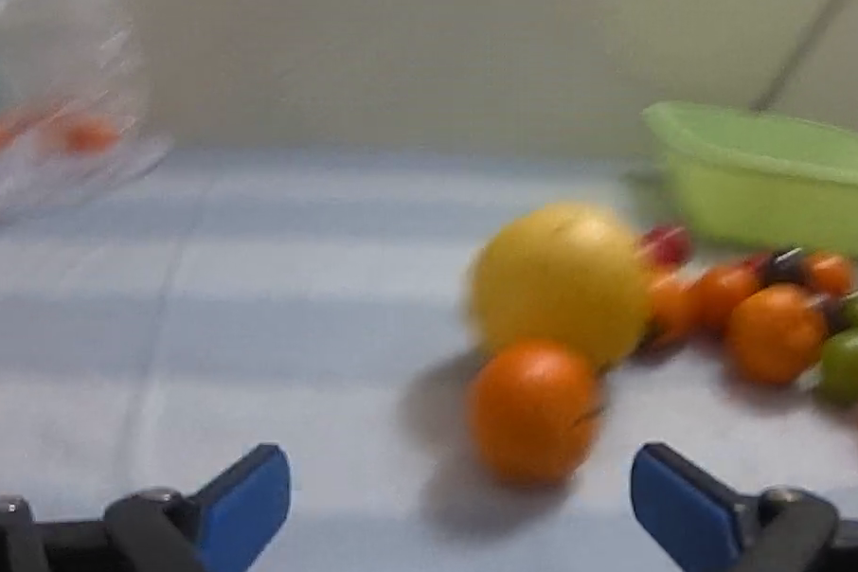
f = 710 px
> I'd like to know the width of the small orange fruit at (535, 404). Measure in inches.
1.6 in.
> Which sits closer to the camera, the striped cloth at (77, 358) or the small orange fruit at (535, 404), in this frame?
The small orange fruit.
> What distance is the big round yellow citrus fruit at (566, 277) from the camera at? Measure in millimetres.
233 mm.
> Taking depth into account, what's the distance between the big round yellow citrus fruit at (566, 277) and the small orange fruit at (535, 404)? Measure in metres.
0.048 m.
